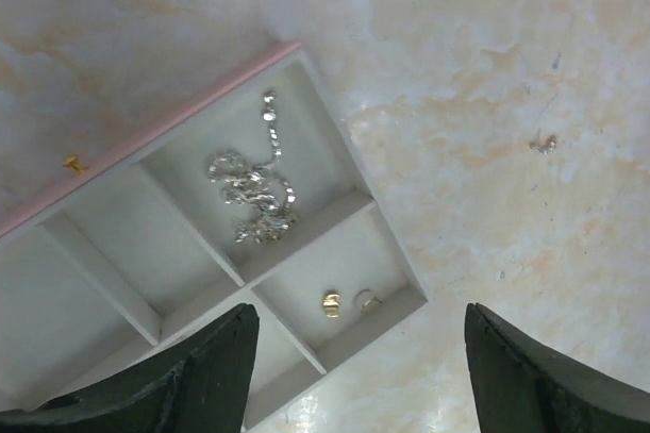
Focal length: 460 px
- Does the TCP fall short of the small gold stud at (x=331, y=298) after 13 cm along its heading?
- No
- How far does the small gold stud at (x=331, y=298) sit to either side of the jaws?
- Looks like 1.8 cm left.
